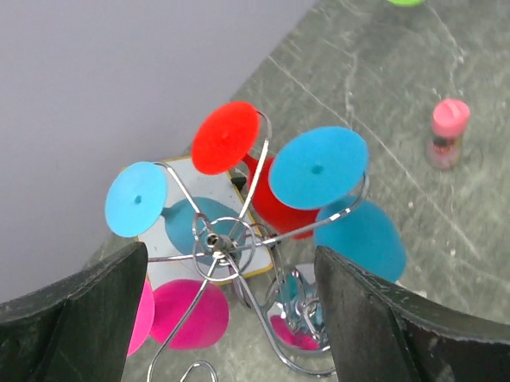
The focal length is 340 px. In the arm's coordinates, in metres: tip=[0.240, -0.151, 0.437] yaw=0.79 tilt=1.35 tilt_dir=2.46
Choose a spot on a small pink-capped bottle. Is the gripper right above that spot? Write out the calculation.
Small pink-capped bottle: at (451, 112)
Where the gripper would land: (356, 340)
Offset right in the picture: about 0.173 m
Offset up in the picture: about 0.262 m
Picture right, in the arm's axes = (cos(yaw), sin(yaw)) = (cos(0.79), sin(0.79)) = (0.704, 0.710)
Picture up, in the arm's axes = (-sin(yaw), cos(yaw)) = (-0.710, 0.704)
Move = offset right * picture right + offset up * picture up = 0.173 * (0.704, 0.710) + 0.262 * (-0.710, 0.704) = (-0.064, 0.307) m
Target = tip + move = (0.240, -0.151) + (-0.064, 0.307) = (0.176, 0.156) m
Length of the move = sqrt((-0.064)^2 + 0.307^2) = 0.314 m
Lined up (within 0.02 m)? 0.314 >= 0.02, so no
